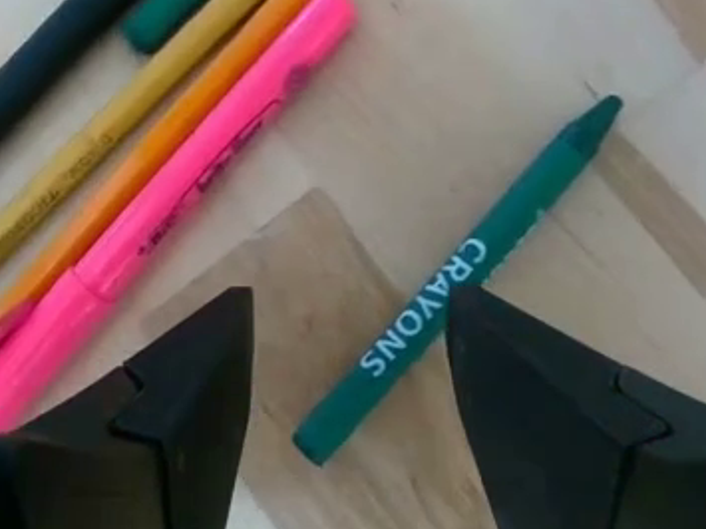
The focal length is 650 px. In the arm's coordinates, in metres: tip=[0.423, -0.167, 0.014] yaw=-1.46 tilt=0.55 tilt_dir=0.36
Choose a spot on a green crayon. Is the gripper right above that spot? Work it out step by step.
Green crayon: at (426, 305)
Where the gripper would land: (360, 319)
Gap right in the image ≈ 0.012 m
Gap up in the image ≈ 0.003 m
Image right, in the arm's axes = (cos(yaw), sin(yaw)) = (cos(-1.46), sin(-1.46)) = (0.111, -0.994)
Image up, in the arm's axes = (-sin(yaw), cos(yaw)) = (0.994, 0.111)
Move = gap right × image right + gap up × image up = 0.012 × (0.111, -0.994) + 0.003 × (0.994, 0.111) = (0.004, -0.012) m
Target = tip + move = (0.423, -0.167) + (0.004, -0.012) = (0.427, -0.179) m
Distance to move = √(0.004² + (-0.012)²) = 0.013 m
Lined up (within 0.02 m)? 0.013 < 0.02, so yes
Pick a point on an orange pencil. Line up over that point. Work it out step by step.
Orange pencil: at (231, 60)
Where the gripper would land: (360, 319)
Gap right in the image ≈ -0.025 m
Gap up in the image ≈ 0.051 m
Image right, in the arm's axes = (cos(yaw), sin(yaw)) = (cos(-1.46), sin(-1.46)) = (0.111, -0.994)
Image up, in the arm's axes = (-sin(yaw), cos(yaw)) = (0.994, 0.111)
Move = gap right × image right + gap up × image up = -0.025 × (0.111, -0.994) + 0.051 × (0.994, 0.111) = (0.048, 0.031) m
Target = tip + move = (0.423, -0.167) + (0.048, 0.031) = (0.471, -0.136) m
Distance to move = √(0.048² + 0.031²) = 0.057 m
Lined up to begin with (within 0.02 m)? 0.057 ≥ 0.02, so no
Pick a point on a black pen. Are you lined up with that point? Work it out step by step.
Black pen: at (20, 84)
Where the gripper would land: (360, 319)
Gap right in the image ≈ -0.070 m
Gap up in the image ≈ 0.049 m
Image right, in the arm's axes = (cos(yaw), sin(yaw)) = (cos(-1.46), sin(-1.46)) = (0.111, -0.994)
Image up, in the arm's axes = (-sin(yaw), cos(yaw)) = (0.994, 0.111)
Move = gap right × image right + gap up × image up = -0.070 × (0.111, -0.994) + 0.049 × (0.994, 0.111) = (0.041, 0.075) m
Target = tip + move = (0.423, -0.167) + (0.041, 0.075) = (0.464, -0.092) m
Distance to move = √(0.041² + 0.075²) = 0.085 m
Lined up (within 0.02 m)? 0.085 ≥ 0.02, so no
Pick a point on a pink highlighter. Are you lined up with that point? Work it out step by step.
Pink highlighter: at (191, 181)
Where the gripper would land: (360, 319)
Gap right in the image ≈ -0.032 m
Gap up in the image ≈ 0.027 m
Image right, in the arm's axes = (cos(yaw), sin(yaw)) = (cos(-1.46), sin(-1.46)) = (0.111, -0.994)
Image up, in the arm's axes = (-sin(yaw), cos(yaw)) = (0.994, 0.111)
Move = gap right × image right + gap up × image up = -0.032 × (0.111, -0.994) + 0.027 × (0.994, 0.111) = (0.023, 0.035) m
Target = tip + move = (0.423, -0.167) + (0.023, 0.035) = (0.446, -0.132) m
Distance to move = √(0.023² + 0.035²) = 0.042 m
Lined up (within 0.02 m)? 0.042 ≥ 0.02, so no
